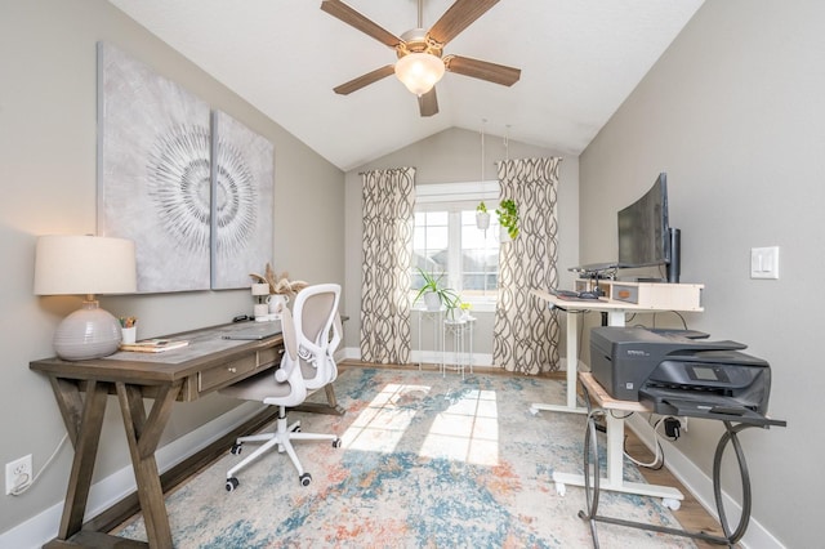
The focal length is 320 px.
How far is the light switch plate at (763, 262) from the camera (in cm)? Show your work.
Opposite edges: (764, 246), (764, 279)
Real size ≈ 12.7 cm
Apparent size = 279 - 246 = 33 px
Distance = focal length * real size / apparent size = 320 * 12.7 / 33 = 123.2 cm
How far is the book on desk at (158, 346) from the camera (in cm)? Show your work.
Opposite edges: (121, 346), (188, 346)
Real size ≈ 31.5 cm
Apparent size = 188 - 121 = 67 px
Distance = focal length * real size / apparent size = 320 * 31.5 / 67 = 150.4 cm
